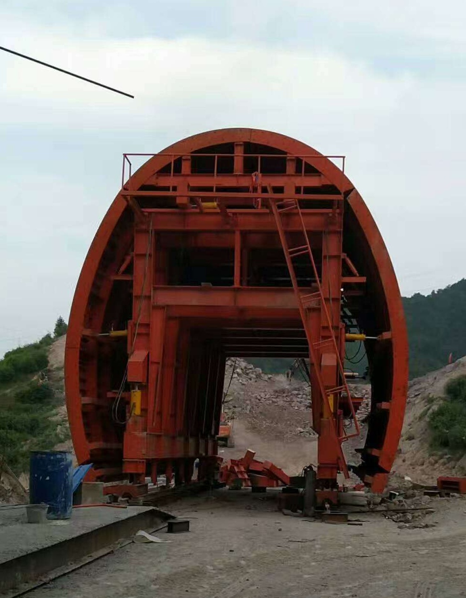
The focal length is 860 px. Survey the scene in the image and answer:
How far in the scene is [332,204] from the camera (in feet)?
54.1

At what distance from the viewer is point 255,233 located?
54.1 feet

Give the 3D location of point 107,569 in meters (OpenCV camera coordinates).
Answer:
(-1.23, 2.66, 8.48)

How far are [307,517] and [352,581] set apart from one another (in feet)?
22.8

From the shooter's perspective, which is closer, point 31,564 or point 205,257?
point 31,564

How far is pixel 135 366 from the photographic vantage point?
15.6 m

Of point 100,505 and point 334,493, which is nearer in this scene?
point 100,505

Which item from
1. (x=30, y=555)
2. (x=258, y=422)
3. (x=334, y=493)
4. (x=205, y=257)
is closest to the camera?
(x=30, y=555)

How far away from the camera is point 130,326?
635 inches

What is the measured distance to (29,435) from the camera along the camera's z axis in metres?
39.5

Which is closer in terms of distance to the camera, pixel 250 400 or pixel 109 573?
pixel 109 573

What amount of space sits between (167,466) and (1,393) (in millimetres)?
36158

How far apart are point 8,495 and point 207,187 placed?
694 cm

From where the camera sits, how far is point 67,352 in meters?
16.6

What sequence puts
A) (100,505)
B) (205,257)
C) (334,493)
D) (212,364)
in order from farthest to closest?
(212,364), (205,257), (334,493), (100,505)

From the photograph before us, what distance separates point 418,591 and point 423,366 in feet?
223

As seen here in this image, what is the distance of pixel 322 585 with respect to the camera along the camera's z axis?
783 cm

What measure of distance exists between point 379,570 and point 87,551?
3.05 metres

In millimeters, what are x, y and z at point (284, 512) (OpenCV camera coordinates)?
(934, 3844, 15516)

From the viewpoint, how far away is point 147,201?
1703 centimetres

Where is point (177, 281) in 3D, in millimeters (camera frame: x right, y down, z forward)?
(-1209, -382, 18859)

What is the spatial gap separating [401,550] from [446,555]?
1.97 ft

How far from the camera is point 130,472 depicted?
15344 mm
